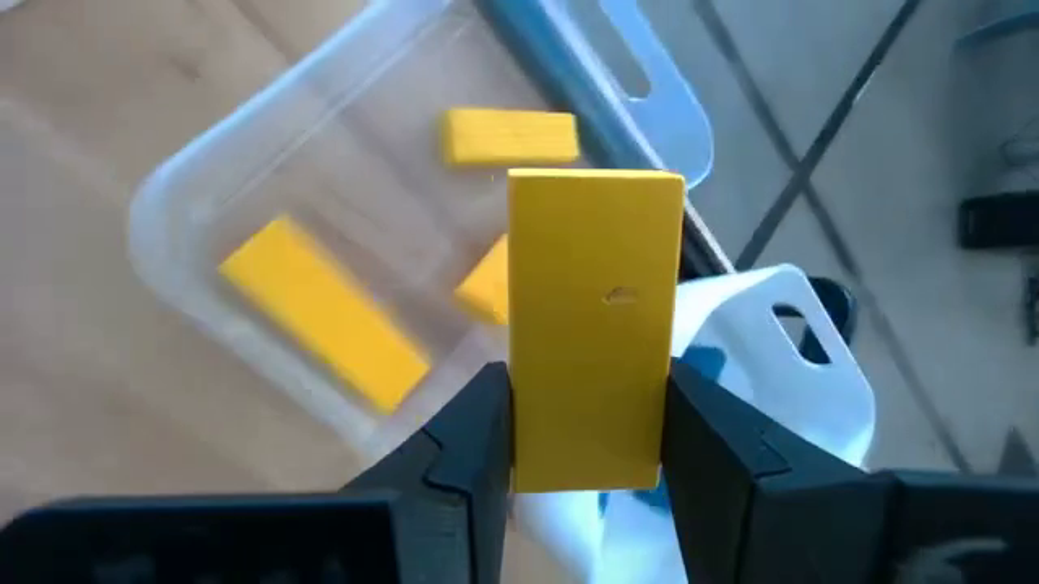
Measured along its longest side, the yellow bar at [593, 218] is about five centimetres.
